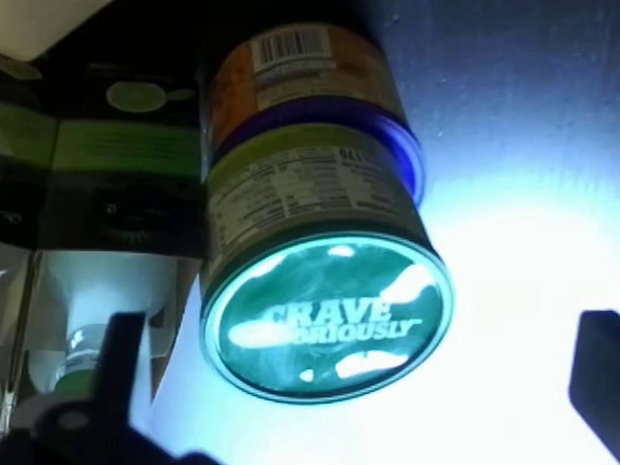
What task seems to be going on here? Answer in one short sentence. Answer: The gripper seems to be reaching for a snack can.
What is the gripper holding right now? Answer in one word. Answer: Nothing
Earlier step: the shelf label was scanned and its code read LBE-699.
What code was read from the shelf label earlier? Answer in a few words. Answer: LBE-699
Has the green-lidded container located at x=329, y=319 got more than 0.43 m of space between it and the camera? Answer: no
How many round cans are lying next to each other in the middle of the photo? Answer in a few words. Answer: Two cans
